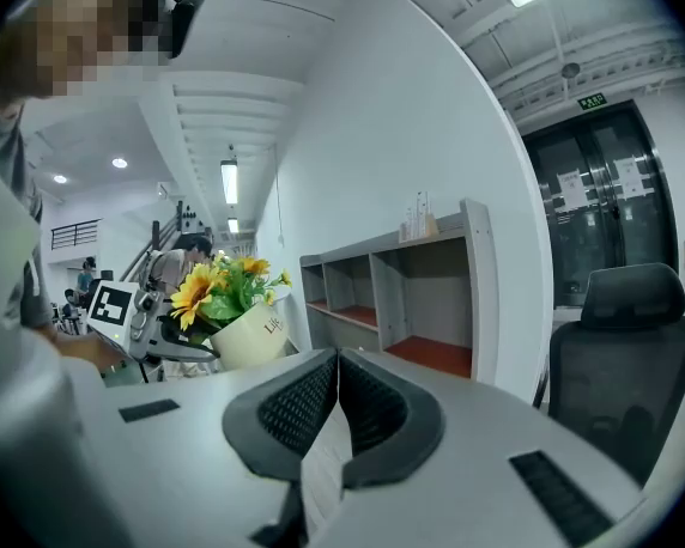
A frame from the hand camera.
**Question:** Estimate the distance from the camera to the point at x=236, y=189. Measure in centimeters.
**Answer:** roughly 195.0 centimetres

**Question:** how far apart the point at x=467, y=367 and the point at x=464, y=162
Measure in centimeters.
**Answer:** roughly 38.9 centimetres

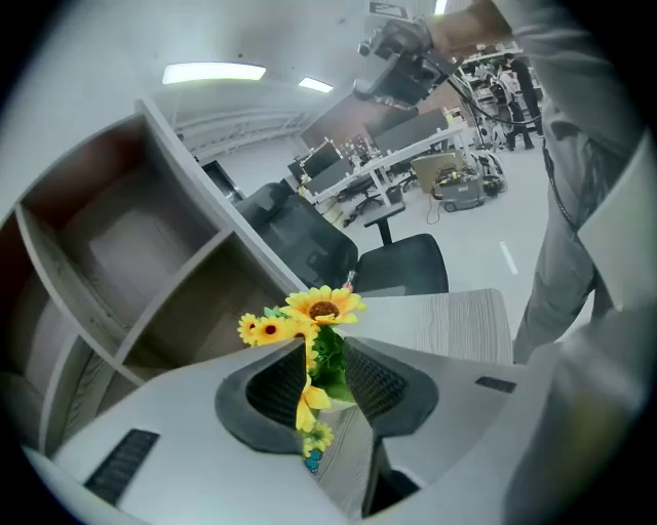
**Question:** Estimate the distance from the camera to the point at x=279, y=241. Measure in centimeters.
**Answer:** roughly 63.1 centimetres

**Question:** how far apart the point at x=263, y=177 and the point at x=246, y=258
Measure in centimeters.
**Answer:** roughly 330.3 centimetres

